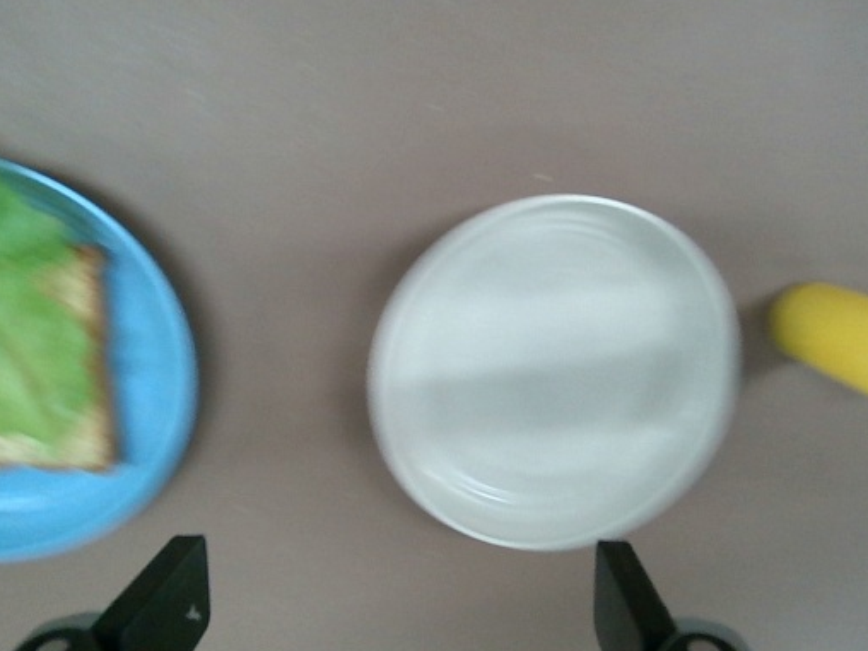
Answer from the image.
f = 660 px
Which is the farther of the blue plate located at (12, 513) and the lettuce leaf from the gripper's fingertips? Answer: the blue plate
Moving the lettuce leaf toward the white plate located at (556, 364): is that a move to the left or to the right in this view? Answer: right
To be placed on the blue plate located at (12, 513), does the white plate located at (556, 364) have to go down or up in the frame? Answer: down
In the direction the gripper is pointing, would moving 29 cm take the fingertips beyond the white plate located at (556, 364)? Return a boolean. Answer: true
